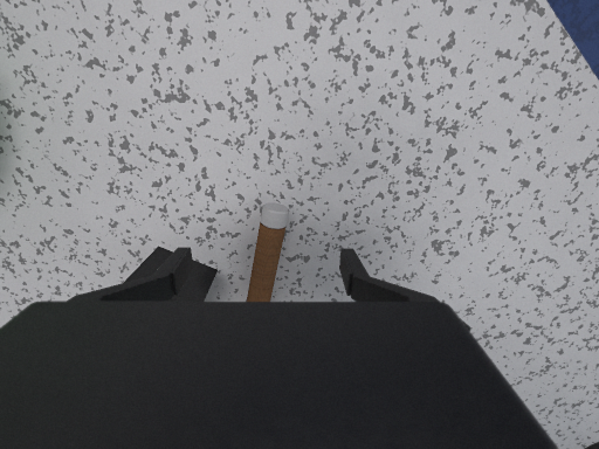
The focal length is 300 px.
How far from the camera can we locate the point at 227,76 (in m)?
0.162

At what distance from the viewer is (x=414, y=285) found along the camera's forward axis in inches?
8.43

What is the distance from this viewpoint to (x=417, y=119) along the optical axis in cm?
17.1

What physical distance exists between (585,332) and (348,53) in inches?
10.74

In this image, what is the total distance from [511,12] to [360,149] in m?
0.098

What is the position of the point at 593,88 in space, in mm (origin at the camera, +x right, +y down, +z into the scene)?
(163, -75, 165)

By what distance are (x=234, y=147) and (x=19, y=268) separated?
177 mm

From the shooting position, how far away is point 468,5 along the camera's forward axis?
15.0 centimetres

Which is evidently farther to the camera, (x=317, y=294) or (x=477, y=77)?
(x=317, y=294)

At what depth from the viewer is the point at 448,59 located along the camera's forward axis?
15.9 centimetres

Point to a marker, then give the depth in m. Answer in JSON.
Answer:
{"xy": [267, 251], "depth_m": 0.185}

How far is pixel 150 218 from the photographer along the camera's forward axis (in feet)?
0.635

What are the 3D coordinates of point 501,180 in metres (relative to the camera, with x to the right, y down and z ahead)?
(0.125, -0.027, 0.185)

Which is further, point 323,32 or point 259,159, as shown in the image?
point 259,159

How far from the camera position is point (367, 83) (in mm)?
164

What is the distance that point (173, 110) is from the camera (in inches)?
6.64

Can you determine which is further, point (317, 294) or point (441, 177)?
point (317, 294)

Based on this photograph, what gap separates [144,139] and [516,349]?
1.014 ft
